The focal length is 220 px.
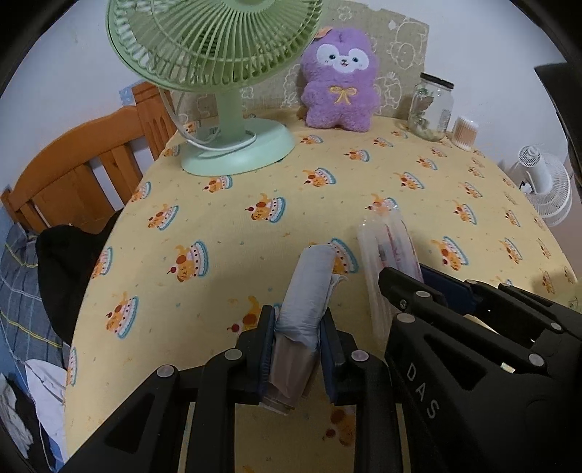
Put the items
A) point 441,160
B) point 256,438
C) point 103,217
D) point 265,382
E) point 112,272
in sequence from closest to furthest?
point 265,382, point 256,438, point 112,272, point 441,160, point 103,217

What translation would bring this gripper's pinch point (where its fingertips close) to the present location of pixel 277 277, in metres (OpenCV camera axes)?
(-0.012, -0.018, 0.035)

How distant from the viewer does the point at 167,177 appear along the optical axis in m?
0.263

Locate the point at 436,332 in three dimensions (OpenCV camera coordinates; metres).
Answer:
(0.048, 0.026, 0.060)

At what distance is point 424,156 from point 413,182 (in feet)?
0.360

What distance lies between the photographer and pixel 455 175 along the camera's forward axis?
0.269 m

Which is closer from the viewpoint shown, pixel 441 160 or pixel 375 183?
pixel 375 183

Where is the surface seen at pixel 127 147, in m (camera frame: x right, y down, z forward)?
(-0.394, -0.254, 0.377)

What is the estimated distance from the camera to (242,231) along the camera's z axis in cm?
19.4

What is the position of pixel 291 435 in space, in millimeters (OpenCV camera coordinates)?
(-1, 103, 98)

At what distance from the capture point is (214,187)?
9.43 inches

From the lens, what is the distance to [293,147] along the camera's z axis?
29.5 cm

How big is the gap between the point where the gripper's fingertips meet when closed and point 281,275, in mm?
41

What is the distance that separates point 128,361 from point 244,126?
333 millimetres

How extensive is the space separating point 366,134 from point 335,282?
0.327 metres

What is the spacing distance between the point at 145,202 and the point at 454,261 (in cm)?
34.5

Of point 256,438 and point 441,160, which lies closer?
point 256,438

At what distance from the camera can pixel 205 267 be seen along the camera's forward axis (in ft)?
0.560

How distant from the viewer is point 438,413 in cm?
3.5

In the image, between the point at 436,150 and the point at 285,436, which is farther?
the point at 436,150

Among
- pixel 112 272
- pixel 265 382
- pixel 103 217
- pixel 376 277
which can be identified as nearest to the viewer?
pixel 265 382

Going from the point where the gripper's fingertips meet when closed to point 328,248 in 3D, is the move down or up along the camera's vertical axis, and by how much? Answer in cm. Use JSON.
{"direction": "up", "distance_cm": 3.8}

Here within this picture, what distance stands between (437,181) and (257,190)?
0.782 ft

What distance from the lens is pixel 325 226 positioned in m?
0.196

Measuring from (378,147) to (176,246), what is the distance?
30.9 cm

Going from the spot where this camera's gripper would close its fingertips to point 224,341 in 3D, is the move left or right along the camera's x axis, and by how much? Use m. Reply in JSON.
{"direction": "left", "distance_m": 0.045}

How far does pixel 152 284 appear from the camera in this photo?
0.160 metres
